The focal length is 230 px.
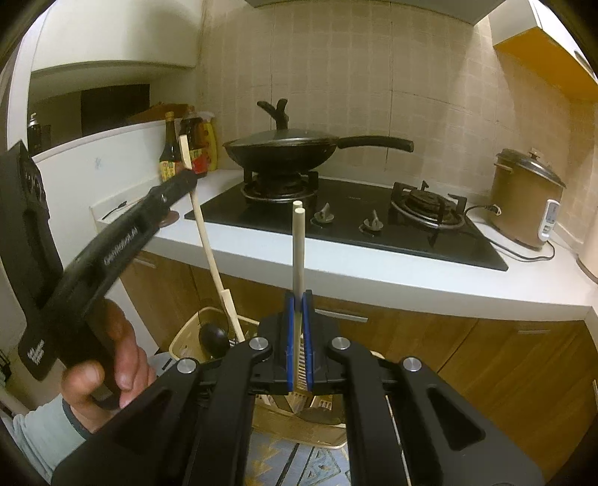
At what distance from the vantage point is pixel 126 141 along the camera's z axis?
21.35 inches

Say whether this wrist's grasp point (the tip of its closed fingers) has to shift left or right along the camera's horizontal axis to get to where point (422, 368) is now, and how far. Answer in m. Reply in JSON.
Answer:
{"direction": "right", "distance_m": 0.042}

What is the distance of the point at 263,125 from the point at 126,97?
72.8 cm

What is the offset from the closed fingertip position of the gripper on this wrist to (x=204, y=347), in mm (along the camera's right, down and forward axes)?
(-98, 72, 79)

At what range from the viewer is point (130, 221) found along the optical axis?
0.09m

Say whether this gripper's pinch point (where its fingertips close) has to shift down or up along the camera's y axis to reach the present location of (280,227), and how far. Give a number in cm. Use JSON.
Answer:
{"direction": "up", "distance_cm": 6.7}

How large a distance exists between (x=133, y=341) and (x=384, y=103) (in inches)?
34.87

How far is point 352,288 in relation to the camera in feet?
1.09

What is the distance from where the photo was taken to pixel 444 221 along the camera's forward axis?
47.6cm

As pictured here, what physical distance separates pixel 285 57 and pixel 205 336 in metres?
0.92

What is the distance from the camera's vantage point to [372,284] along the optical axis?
0.32 metres

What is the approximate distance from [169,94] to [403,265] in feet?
3.87

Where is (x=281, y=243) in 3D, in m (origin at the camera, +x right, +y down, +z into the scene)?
(-0.028, 0.001, 0.398)

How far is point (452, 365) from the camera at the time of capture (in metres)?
0.39

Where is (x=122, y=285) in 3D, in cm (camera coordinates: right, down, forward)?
(-61.3, 14.6, 62.2)

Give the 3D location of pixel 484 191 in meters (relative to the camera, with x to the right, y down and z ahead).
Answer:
(0.743, -0.204, 0.675)

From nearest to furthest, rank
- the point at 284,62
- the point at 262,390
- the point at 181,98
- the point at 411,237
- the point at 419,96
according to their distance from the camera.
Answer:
the point at 262,390 → the point at 411,237 → the point at 419,96 → the point at 284,62 → the point at 181,98

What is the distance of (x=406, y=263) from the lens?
35.2 cm

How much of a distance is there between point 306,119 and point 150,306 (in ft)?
2.81

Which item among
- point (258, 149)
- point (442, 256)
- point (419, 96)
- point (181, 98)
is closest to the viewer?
point (442, 256)

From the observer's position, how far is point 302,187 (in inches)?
24.26

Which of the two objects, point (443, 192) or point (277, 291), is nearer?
point (277, 291)

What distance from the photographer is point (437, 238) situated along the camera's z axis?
42.0 cm

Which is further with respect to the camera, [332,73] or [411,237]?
[332,73]

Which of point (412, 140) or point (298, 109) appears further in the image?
point (298, 109)

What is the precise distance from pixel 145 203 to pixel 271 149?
398 millimetres

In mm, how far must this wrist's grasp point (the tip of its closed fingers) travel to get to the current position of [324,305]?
266
